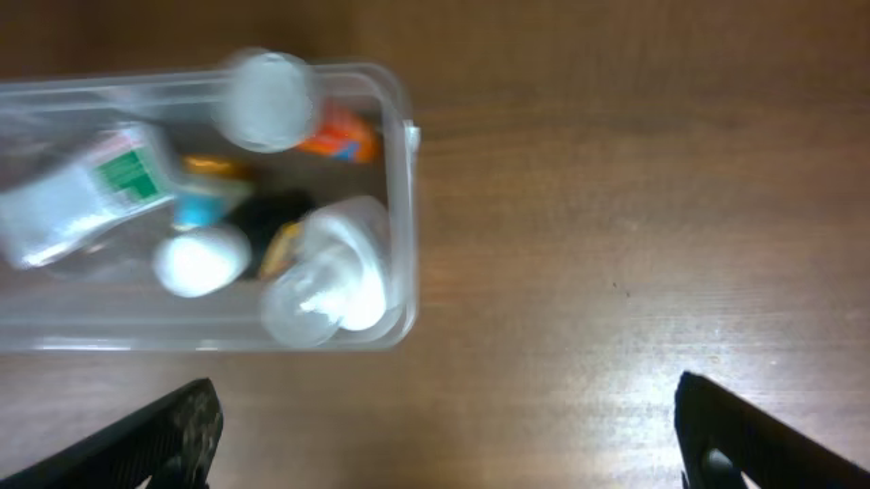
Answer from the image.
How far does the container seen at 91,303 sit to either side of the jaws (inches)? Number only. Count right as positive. -10.2
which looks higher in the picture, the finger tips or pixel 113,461 the finger tips
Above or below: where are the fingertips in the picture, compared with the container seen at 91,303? below
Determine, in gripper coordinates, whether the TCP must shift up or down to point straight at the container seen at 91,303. down
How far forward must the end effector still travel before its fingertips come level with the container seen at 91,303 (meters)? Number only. 0.210
